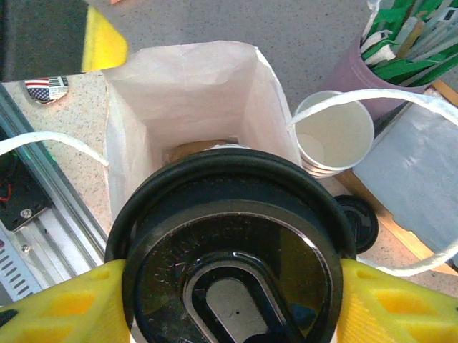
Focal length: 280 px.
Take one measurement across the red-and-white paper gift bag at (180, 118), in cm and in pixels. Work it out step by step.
Actual size ≈ 12.6 cm
Endpoints: (104, 141), (282, 89)
Size in pixels = √((282 - 104)² + (141 - 89)²) = 185 px
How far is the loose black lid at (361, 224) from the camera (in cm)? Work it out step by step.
Actual size ≈ 7.8 cm
Endpoints: (350, 195), (371, 246)
Size in pixels = √((371 - 350)² + (246 - 195)²) = 55 px
Depth = focal length × actual size / size in pixels = 280 × 7.8 / 55 = 39.7 cm
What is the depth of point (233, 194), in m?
0.077
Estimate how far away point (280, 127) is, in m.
0.197
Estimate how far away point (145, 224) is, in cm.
8.3
